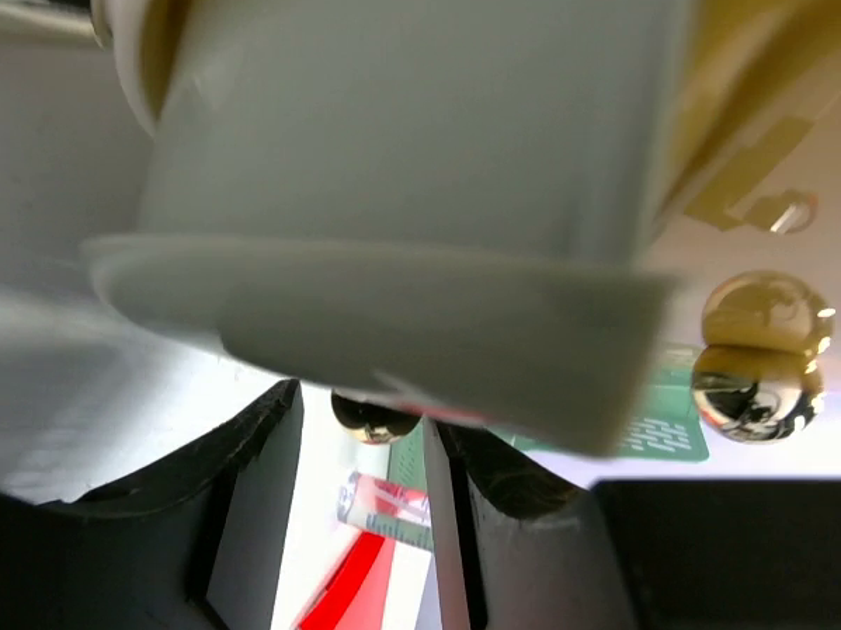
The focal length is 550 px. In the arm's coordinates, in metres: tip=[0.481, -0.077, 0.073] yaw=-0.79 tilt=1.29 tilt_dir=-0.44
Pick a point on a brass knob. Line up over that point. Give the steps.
Brass knob: at (758, 396)
Going straight down, the gripper lands at: (200, 363)
Error right in the image ≈ -0.009 m (measured parallel to the ground, though from here the point appears right of the landing spot)
Error up in the image ≈ 0.025 m (measured parallel to the ground, though from here the point appears below the landing spot)
Image right, in the arm's axes = (cos(yaw), sin(yaw)) = (cos(-0.79), sin(-0.79)) = (0.704, -0.710)
Image up, in the arm's axes = (-sin(yaw), cos(yaw)) = (0.710, 0.704)
Move = error right × image right + error up × image up = -0.009 × (0.704, -0.710) + 0.025 × (0.710, 0.704) = (0.011, 0.024) m
Target = tip + move = (0.481, -0.077) + (0.011, 0.024) = (0.492, -0.053) m
Length of the move = √(0.011² + 0.024²) = 0.026 m
Lined up already (within 0.02 m)? 0.026 ≥ 0.02, so no
